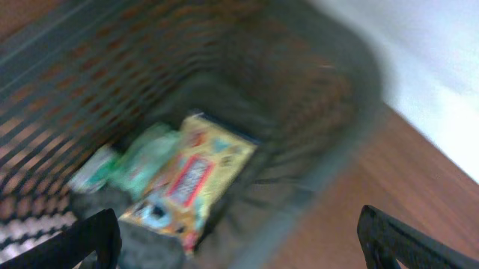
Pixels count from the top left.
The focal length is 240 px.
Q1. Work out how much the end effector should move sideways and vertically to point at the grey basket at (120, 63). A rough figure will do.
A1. 16 cm left and 2 cm up

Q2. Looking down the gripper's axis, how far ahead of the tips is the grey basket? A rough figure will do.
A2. 26 cm

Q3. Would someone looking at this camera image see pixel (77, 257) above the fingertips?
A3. no

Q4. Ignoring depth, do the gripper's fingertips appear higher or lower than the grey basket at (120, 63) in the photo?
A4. lower

